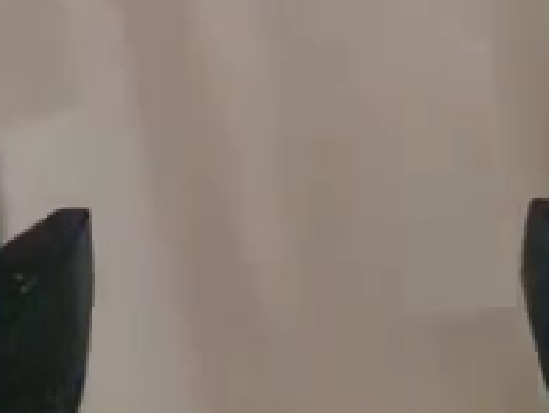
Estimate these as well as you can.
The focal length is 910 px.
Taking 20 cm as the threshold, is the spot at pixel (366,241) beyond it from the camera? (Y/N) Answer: Y.
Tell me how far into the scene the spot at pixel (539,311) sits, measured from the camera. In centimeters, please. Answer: 10.4 cm.
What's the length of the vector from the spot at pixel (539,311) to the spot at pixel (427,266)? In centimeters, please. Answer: 15.7 cm.
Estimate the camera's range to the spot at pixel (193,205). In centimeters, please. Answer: 28.3 cm.
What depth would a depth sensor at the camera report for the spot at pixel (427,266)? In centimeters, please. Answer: 26.0 cm.
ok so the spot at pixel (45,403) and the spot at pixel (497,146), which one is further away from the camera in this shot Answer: The spot at pixel (497,146).
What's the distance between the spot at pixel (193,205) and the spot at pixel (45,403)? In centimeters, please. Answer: 20.2 cm.
